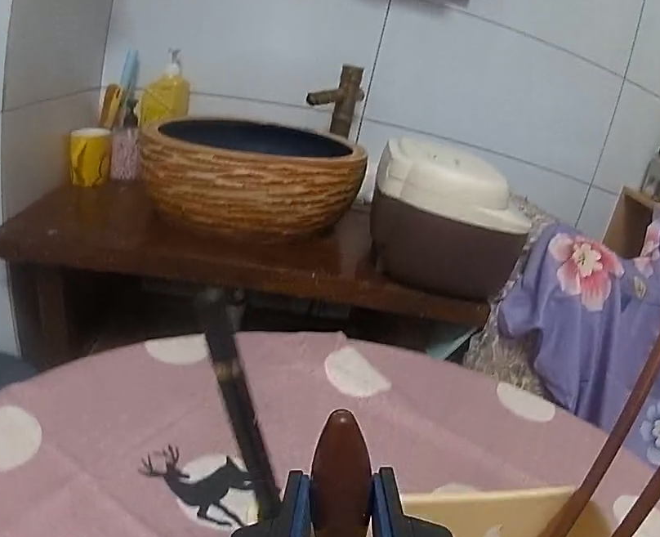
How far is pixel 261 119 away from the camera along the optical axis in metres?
1.061

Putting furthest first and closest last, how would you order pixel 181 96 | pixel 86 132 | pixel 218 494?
pixel 181 96, pixel 86 132, pixel 218 494

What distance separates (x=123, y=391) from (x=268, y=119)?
2.590 feet

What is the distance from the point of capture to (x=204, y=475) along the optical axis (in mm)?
336

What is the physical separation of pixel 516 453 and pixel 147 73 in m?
1.016

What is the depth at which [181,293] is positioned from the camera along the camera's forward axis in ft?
3.568

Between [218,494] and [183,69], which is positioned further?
[183,69]

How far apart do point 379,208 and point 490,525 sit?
0.565 metres

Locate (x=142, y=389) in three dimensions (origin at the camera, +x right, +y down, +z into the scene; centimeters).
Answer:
(-16.6, 10.1, 40.9)

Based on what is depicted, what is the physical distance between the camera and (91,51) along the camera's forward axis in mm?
902

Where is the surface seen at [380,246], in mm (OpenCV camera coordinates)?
(72, -33, 727)

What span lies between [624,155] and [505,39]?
431mm

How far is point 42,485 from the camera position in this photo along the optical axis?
0.291m

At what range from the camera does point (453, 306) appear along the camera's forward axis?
0.725 m

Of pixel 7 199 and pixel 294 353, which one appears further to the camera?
pixel 7 199

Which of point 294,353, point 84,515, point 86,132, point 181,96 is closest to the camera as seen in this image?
point 84,515

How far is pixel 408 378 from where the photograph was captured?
19.51 inches

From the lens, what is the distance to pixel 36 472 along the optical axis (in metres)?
0.300

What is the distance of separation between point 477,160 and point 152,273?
20.31 inches

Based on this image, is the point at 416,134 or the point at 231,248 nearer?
the point at 231,248

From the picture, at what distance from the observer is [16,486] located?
0.281 metres

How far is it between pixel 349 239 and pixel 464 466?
513 mm

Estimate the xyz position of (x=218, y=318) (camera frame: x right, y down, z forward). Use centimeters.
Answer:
(-2.9, 1.3, 13.0)
